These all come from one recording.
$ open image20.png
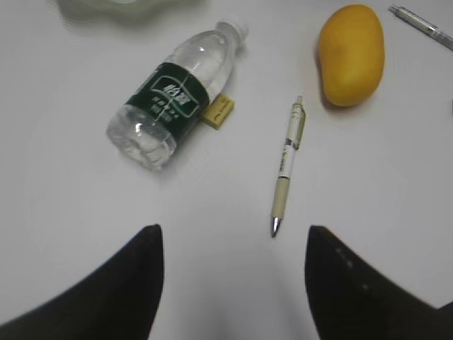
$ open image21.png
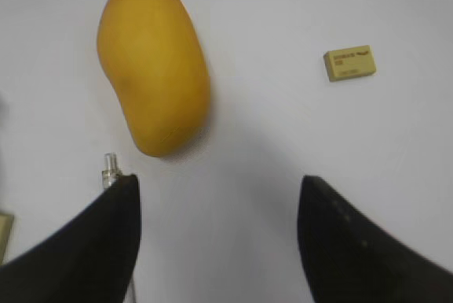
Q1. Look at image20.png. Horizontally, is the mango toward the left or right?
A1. right

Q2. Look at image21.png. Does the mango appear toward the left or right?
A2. left

